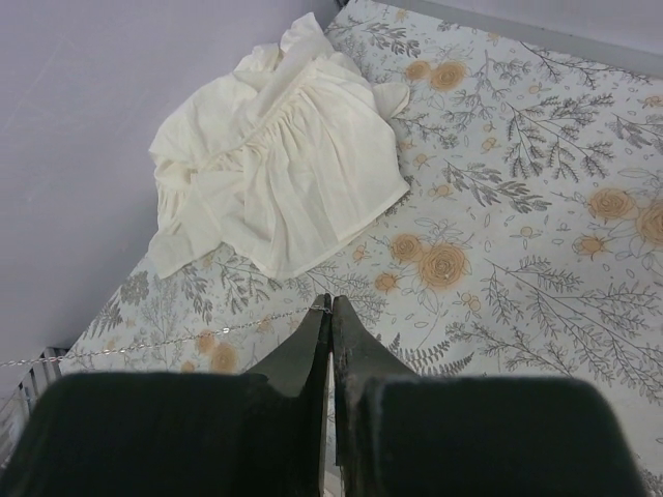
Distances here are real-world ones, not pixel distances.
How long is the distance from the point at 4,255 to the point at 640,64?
0.745 meters

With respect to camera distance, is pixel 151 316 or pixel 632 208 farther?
pixel 151 316

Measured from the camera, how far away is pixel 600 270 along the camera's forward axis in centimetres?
30.7

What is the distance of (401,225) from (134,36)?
1.300ft

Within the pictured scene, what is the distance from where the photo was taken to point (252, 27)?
0.568m

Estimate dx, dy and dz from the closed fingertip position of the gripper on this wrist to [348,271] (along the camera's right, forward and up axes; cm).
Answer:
(1.4, 26.7, 0.0)

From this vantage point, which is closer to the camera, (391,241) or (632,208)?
(632,208)

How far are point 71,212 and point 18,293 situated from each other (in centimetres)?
14.3

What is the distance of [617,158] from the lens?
328 mm

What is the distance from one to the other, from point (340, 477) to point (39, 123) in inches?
22.42

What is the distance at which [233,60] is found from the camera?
578 mm

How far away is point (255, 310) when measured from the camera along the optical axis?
18.09 inches

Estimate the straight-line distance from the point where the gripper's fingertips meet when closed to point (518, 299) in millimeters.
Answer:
234

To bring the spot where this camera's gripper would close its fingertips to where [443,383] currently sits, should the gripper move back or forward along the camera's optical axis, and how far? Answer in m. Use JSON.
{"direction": "back", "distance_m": 0.115}

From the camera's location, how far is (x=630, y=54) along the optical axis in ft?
1.178

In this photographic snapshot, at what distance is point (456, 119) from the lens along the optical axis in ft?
1.369

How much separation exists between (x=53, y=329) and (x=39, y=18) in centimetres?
44.5

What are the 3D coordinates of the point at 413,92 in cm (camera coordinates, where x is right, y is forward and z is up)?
(8.9, 45.8, 18.2)

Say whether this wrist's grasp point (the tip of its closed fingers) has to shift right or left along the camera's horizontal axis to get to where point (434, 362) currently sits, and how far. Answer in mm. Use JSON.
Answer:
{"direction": "right", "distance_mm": 85}

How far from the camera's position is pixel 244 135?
19.53 inches

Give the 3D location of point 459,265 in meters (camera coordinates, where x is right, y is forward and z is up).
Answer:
(0.111, 0.362, -0.011)

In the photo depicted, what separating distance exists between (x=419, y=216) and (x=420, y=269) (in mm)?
55

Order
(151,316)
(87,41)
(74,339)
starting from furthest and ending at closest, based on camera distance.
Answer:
1. (74,339)
2. (151,316)
3. (87,41)

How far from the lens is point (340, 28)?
1.845 ft

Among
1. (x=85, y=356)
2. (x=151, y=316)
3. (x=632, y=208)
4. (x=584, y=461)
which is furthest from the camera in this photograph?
(x=85, y=356)

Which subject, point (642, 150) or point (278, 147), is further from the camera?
point (278, 147)

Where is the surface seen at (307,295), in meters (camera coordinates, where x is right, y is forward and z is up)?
(-0.030, 0.432, -0.045)
